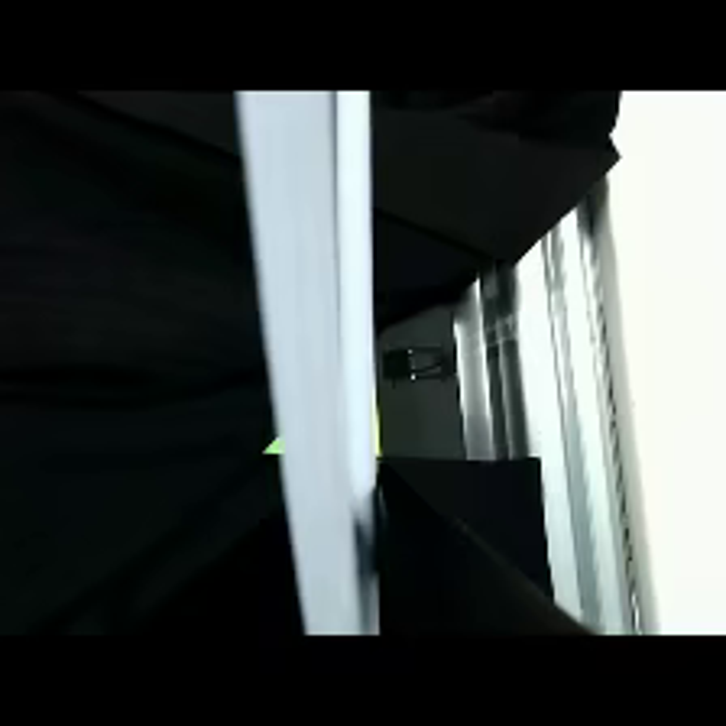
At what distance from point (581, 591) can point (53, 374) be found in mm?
210

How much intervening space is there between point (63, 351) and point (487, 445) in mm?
161

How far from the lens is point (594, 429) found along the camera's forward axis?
31.0cm

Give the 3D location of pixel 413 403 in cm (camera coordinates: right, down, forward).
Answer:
(2.9, 1.1, 30.2)

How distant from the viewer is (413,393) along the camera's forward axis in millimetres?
303

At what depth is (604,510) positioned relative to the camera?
0.31m

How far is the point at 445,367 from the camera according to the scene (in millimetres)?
306

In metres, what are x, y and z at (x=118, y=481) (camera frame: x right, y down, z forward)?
(-0.070, 0.034, 0.249)

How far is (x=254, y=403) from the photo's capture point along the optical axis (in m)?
0.26

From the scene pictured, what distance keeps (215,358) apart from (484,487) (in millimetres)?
117

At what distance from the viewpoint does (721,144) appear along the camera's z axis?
0.33 m

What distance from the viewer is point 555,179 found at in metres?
0.29

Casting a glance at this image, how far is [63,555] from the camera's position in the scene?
24.4 cm

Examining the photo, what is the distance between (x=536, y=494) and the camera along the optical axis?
0.30 metres

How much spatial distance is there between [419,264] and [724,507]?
0.16 metres

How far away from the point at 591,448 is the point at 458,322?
7.3cm

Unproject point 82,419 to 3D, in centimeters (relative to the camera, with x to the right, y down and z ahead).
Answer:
(-8.1, 1.4, 24.6)

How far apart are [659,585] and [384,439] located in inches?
4.85
